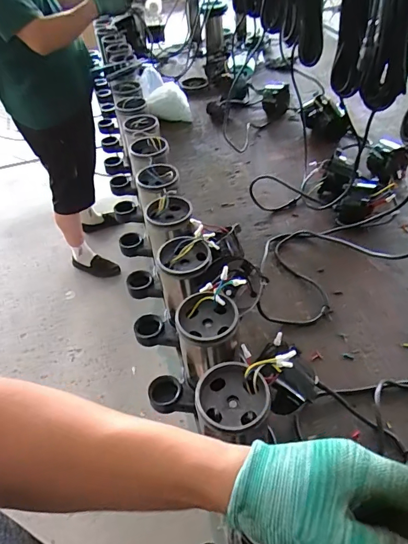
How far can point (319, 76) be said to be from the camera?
52.65 inches

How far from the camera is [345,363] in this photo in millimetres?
730

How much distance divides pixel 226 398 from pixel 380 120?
1091 mm

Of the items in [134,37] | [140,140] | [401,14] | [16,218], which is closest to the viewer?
[401,14]

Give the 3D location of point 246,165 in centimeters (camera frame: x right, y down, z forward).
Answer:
(12.5, -31.5, 121.4)

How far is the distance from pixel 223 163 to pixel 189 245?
61.6cm

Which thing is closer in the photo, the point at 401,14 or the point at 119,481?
the point at 119,481

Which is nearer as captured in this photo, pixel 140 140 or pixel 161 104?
pixel 140 140

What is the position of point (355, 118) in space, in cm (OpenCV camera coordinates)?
(50.1, -50.8, 135.5)

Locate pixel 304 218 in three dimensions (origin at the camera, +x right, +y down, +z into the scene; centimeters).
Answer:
(25.0, -13.2, 101.9)

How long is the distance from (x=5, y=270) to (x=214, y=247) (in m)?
1.651

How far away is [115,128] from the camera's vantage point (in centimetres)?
138.2

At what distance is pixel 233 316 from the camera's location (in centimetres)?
59.3

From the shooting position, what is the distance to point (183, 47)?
195.2 cm

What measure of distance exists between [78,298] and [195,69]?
1.130 metres

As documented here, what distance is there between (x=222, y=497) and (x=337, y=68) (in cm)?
82.4

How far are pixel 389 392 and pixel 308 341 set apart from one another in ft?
0.517

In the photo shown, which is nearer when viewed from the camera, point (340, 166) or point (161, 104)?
point (340, 166)

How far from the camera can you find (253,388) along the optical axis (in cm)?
51.3

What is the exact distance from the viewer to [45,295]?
193.8 cm

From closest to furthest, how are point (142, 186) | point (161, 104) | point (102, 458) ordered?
point (102, 458) < point (142, 186) < point (161, 104)

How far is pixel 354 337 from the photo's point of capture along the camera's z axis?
765mm

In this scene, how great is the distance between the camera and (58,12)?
133.4 cm
